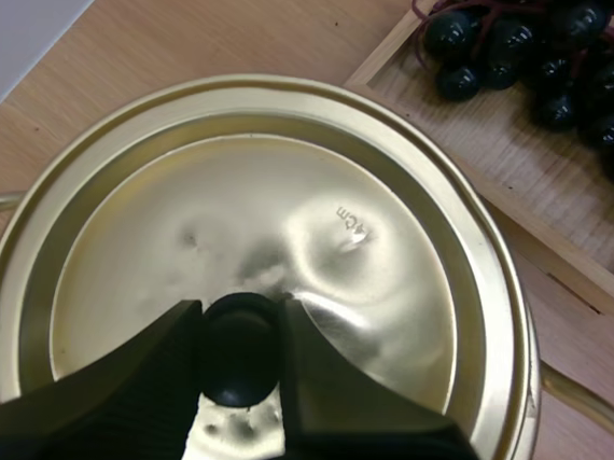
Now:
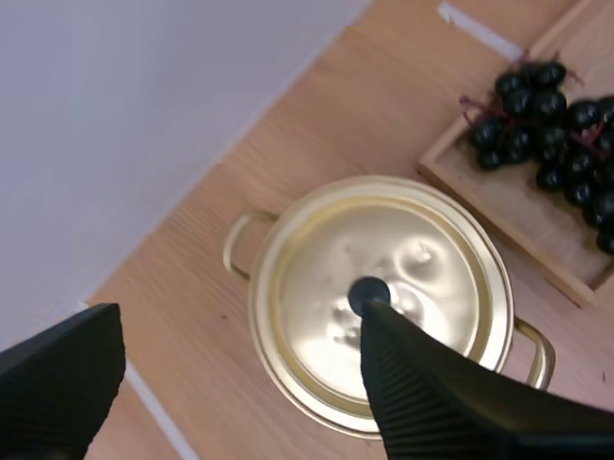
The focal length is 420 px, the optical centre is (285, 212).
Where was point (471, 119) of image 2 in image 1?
[425, 13]
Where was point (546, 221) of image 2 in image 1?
[545, 180]
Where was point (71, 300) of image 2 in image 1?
out of view
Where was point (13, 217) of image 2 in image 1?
out of view
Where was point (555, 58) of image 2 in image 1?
out of view
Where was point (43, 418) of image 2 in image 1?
on the gripper
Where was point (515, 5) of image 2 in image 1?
out of view
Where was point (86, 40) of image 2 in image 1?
out of view
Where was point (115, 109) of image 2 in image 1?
out of view
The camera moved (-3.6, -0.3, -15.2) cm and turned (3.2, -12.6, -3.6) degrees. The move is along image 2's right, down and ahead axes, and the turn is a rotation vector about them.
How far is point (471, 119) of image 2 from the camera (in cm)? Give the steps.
Same point in image 1: (425, 13)
Lens distortion: small
With the camera's turn undone = (425, 13) rotated by (-3.2, 12.6, 3.6) degrees = (546, 34)
Parallax in y = 34 − 119 = -85 px
Pixels from centre = 34 − 212 = -178 px
Depth = (focal length × move down − pixels from centre × move ahead) ÷ parallax = (420 × (-0.3) − (-178) × (-15.2)) ÷ (-85) = (-126 − 2705.6) ÷ (-85) = -2831.6 ÷ (-85) = 33.3 cm
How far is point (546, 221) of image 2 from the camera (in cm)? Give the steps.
Same point in image 1: (545, 180)
Lens distortion: small
With the camera's turn undone = (545, 180) rotated by (-3.2, 12.6, 3.6) degrees = (696, 222)
Parallax in x = 696 − 546 = 150 px
Pixels from centre = 696 − 285 = 411 px
Depth = (focal length × move right − pixels from centre × move ahead) ÷ parallax = (420 × (-3.6) − 411 × (-15.2)) ÷ 150 = (-1512 − (-6247.2)) ÷ 150 = 4735.2 ÷ 150 = 31.6 cm
